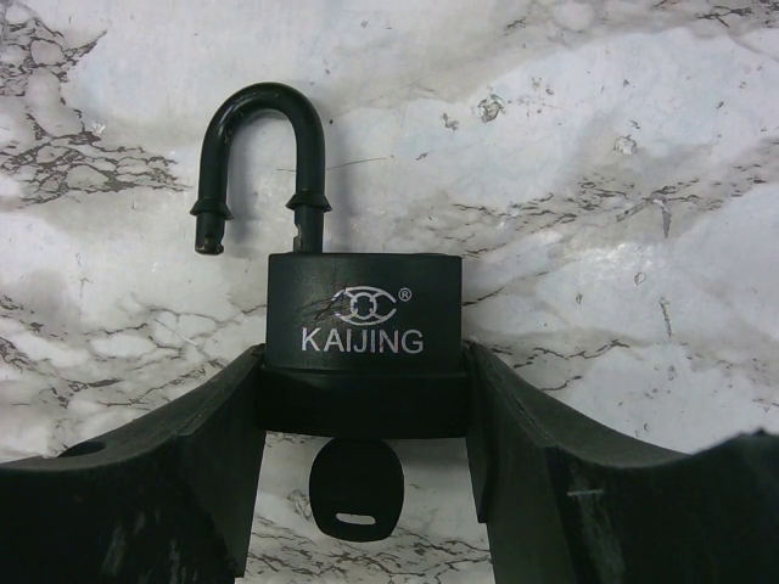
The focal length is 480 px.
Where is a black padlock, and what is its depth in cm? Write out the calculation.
Position in the image: (363, 368)
Edge pixels: (266, 330), (460, 260)
Span in the image = sqrt((460 - 266)^2 + (330 - 260)^2) = 206 px
Physical span ≈ 5.7 cm
Depth = focal length * physical span / span in the image = 480 * 5.7 / 206 = 13.3 cm
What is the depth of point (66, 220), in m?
0.167
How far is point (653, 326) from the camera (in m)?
0.145
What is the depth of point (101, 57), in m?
0.159
